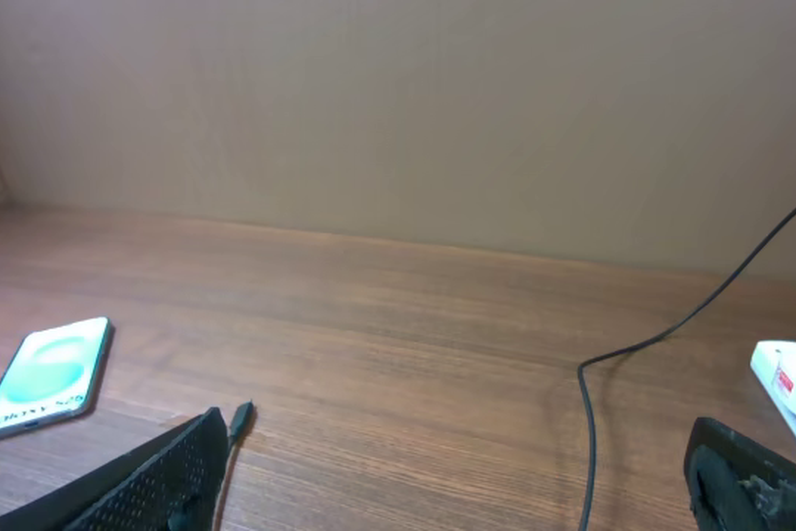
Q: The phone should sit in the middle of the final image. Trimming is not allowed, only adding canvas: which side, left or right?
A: Left.
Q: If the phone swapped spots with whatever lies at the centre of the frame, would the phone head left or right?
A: Right.
